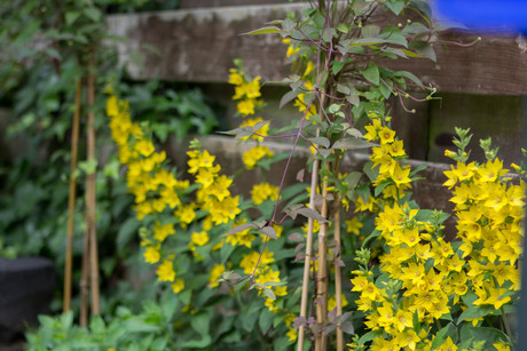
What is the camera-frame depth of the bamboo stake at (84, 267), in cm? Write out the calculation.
Edge pixels: (86, 222), (83, 326)
True size across the line of sight ~ 24.1 cm
Apparent size = sqrt((86 - 83)**2 + (326 - 222)**2) = 104 px
Focal length ~ 1470 px
Distance = focal length * true size / apparent size = 1470 * 24.1 / 104 = 340.6 cm
